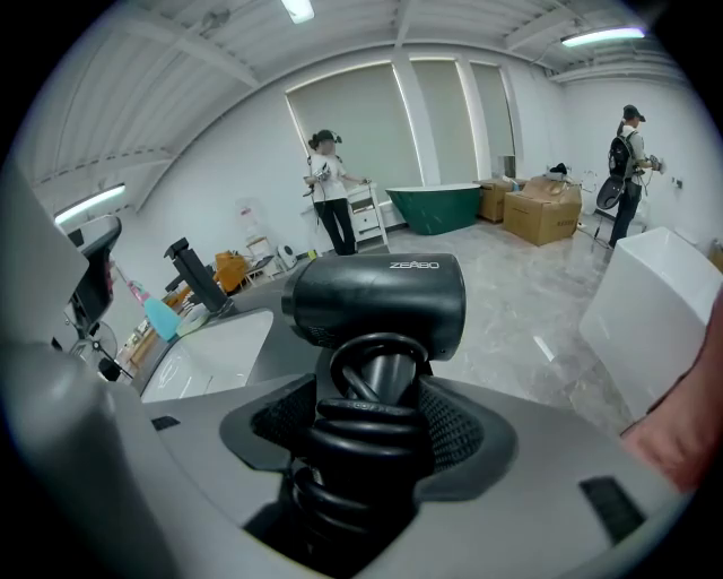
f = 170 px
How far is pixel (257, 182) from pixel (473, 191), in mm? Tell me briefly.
The distance separating pixel (257, 182) and pixel (473, 191) is roughly 3591 millimetres.
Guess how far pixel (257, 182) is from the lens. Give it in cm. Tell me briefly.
The z-distance from the camera to pixel (257, 182) is 253.5 centimetres.
